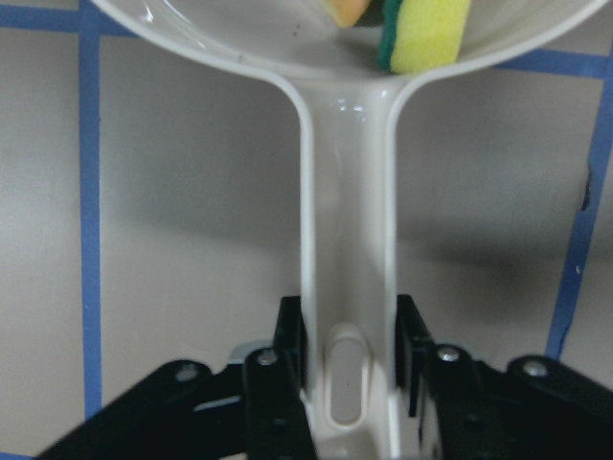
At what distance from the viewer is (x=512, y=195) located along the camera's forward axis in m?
0.213

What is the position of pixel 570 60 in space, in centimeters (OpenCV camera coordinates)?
(12.0, -7.8, 20.4)

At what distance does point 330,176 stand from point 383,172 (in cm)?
1.9

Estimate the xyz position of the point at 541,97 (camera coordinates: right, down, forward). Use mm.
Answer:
(109, -62, 208)

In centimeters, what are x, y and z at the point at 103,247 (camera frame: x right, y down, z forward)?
(-10.6, 1.0, 22.7)

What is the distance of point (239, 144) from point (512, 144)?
13.1 centimetres

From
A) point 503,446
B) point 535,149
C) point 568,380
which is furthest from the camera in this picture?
point 535,149

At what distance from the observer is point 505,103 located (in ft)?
0.687

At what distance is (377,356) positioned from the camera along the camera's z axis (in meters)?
0.149

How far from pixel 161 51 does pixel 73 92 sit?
49 mm

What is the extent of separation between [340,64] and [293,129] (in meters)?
0.046

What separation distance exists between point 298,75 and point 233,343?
0.448 feet

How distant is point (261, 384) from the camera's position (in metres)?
0.099

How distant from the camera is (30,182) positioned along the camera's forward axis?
0.741 feet

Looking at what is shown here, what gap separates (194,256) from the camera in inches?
8.84

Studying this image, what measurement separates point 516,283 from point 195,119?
177 mm

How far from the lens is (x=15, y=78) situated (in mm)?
220

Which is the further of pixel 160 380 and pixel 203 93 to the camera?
pixel 203 93

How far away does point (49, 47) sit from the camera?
217mm

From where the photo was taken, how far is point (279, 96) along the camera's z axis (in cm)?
21.2

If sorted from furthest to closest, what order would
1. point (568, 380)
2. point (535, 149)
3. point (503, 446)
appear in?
point (535, 149) > point (568, 380) > point (503, 446)

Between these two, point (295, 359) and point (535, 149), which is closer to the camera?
point (295, 359)
